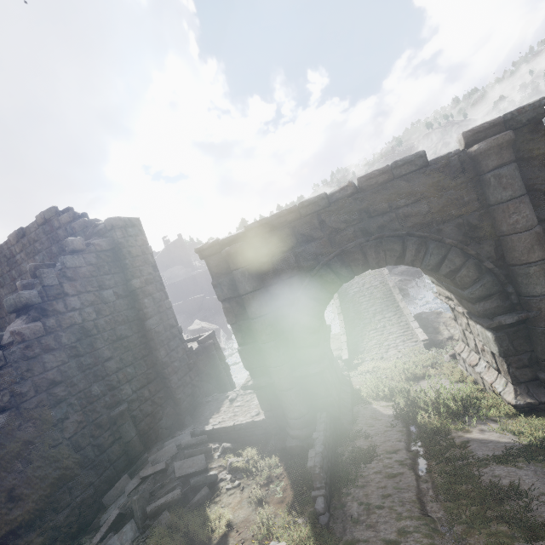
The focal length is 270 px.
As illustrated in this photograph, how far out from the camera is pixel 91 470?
6676 mm

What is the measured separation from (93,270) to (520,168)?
10.9 metres

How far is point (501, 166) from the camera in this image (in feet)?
16.7

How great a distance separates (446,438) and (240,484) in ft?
14.5

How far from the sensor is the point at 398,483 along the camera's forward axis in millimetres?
4555

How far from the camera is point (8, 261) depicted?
11477 millimetres

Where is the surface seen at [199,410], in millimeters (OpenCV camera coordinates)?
(-2578, 4869, 9648)

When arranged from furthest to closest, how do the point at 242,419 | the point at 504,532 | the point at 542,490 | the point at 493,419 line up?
the point at 242,419
the point at 493,419
the point at 542,490
the point at 504,532

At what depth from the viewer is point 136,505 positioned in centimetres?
580

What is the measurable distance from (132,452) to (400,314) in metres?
14.7

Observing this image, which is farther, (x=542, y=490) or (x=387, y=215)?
(x=387, y=215)

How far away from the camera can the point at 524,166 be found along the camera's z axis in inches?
205

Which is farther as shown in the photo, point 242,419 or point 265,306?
point 242,419

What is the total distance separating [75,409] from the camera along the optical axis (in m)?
6.80

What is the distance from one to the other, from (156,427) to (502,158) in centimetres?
1115

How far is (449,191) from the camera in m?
5.57

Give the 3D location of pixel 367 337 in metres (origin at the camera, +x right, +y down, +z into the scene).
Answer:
(5.52, 3.79, 15.85)

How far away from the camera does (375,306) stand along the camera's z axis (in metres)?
17.8

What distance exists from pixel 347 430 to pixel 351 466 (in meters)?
1.33

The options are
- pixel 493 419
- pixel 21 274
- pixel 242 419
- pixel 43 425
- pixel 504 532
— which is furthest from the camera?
pixel 21 274

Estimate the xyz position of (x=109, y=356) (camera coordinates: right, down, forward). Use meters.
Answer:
(-4.78, 2.46, 7.98)

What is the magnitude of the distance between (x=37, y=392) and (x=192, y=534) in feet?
15.1

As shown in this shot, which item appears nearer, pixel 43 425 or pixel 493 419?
pixel 493 419
